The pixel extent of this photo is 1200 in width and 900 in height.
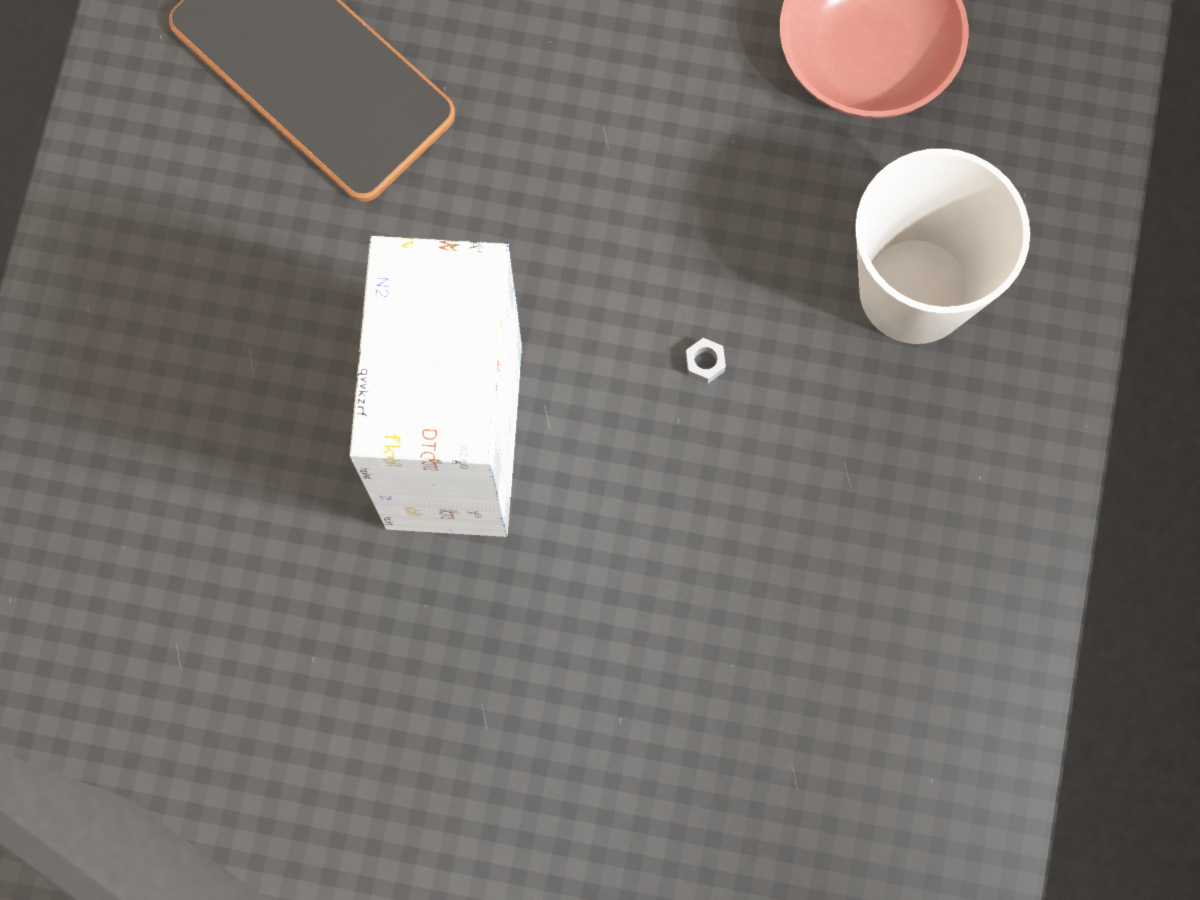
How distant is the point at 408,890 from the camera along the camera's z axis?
3.411 feet

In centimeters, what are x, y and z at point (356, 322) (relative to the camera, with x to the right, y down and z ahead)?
(-12.9, -6.7, 111.0)

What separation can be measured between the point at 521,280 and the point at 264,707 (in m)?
0.260

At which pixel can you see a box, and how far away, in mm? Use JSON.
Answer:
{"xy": [438, 385], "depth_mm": 934}

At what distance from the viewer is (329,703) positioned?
1.062 metres

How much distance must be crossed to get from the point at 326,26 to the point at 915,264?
34.3 cm

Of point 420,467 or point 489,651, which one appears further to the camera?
point 489,651

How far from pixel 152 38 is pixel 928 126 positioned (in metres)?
0.426

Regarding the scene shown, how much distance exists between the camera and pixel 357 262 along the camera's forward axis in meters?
1.118

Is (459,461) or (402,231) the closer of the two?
(459,461)

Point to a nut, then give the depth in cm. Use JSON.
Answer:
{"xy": [706, 348], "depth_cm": 109.9}

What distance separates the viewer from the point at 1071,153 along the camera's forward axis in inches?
44.57

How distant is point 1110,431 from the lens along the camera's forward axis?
1.096 meters

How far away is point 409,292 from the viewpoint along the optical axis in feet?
3.097

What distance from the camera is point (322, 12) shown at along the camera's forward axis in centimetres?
114.4

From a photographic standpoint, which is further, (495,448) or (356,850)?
(356,850)

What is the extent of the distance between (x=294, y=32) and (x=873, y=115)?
1.036 ft

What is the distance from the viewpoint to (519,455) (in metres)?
1.093

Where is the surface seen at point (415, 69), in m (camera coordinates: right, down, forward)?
(-0.100, -0.206, 1.136)
